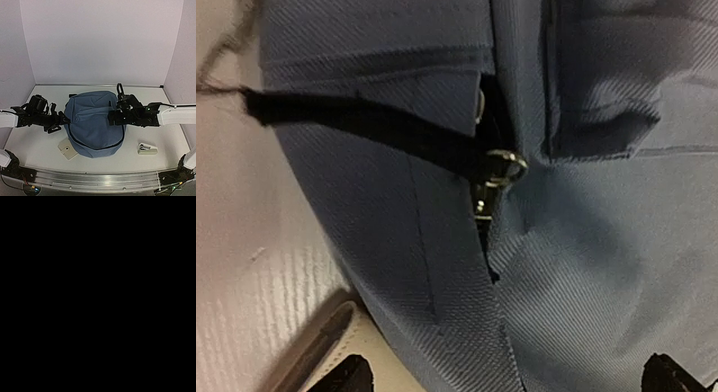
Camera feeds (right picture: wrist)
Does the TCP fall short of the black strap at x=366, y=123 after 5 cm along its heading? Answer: nope
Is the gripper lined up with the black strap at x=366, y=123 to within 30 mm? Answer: nope
